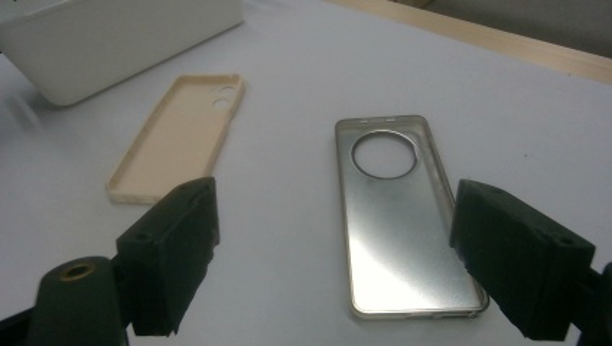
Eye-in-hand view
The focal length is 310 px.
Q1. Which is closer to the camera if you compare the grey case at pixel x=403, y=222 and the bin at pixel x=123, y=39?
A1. the grey case

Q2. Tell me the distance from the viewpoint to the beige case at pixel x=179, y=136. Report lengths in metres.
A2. 0.296m

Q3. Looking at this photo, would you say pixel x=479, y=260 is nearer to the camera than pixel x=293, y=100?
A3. yes

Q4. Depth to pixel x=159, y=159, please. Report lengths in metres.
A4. 0.279m

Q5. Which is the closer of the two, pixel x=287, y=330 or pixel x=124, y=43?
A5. pixel x=287, y=330

